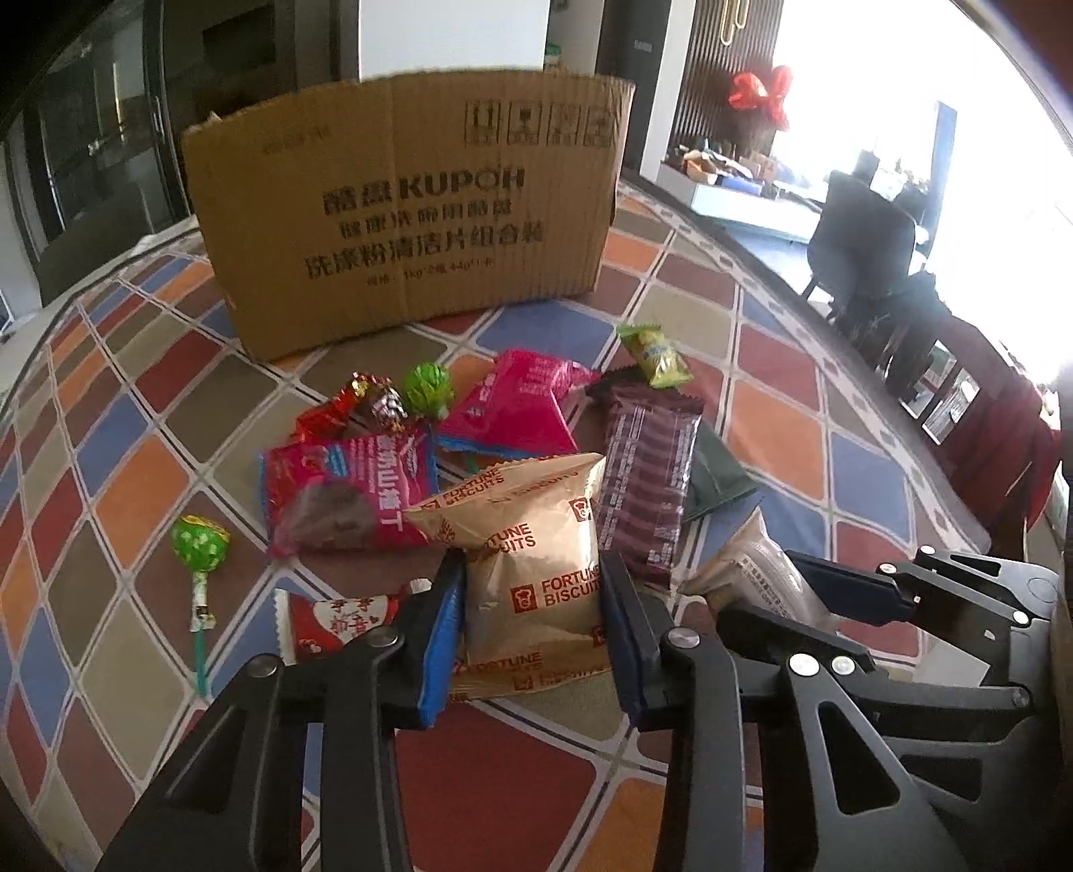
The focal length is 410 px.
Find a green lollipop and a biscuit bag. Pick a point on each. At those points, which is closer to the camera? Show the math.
Green lollipop: pixel (426, 389), depth ≈ 17.8 cm
Biscuit bag: pixel (523, 525), depth ≈ 10.9 cm
Comparison: 10.9 < 17.8
Closer to the camera: biscuit bag
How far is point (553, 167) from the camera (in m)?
0.18
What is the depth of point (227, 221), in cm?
13.2
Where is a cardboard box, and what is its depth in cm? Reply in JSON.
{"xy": [352, 207], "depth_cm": 16.0}
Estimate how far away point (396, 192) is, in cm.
16.3
